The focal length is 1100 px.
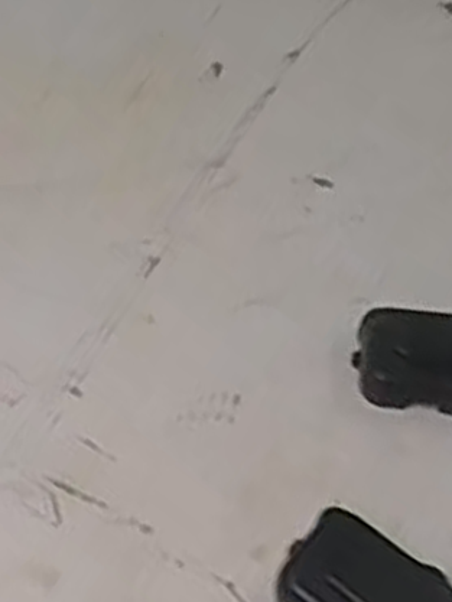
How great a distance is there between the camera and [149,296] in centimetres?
58.8

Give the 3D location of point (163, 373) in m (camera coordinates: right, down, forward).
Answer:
(-0.031, 0.035, 0.563)

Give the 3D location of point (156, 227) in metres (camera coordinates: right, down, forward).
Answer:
(-0.039, -0.042, 0.623)

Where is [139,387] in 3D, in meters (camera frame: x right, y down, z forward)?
(-0.043, 0.042, 0.556)

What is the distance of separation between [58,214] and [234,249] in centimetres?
11.0

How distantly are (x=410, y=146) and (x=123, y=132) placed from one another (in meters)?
0.18

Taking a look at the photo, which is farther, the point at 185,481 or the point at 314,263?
the point at 314,263

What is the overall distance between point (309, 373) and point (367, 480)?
69 mm

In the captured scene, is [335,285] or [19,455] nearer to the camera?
[19,455]

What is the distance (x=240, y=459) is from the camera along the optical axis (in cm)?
53.1

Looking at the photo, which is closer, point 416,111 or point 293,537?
point 293,537

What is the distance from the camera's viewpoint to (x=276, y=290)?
597mm

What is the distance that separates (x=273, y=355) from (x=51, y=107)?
0.24 metres

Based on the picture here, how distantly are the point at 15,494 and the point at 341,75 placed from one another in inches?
13.29

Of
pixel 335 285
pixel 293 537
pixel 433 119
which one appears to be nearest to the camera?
pixel 293 537

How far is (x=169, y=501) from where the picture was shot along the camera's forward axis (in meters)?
0.52

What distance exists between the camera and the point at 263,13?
744 mm

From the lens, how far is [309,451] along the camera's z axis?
0.53m

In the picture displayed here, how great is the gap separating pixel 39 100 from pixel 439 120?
0.25m

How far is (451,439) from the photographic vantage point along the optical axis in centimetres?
53.5

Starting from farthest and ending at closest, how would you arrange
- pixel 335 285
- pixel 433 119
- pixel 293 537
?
pixel 433 119 → pixel 335 285 → pixel 293 537

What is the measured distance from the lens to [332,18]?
0.74 meters

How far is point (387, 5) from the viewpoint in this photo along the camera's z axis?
0.75 meters
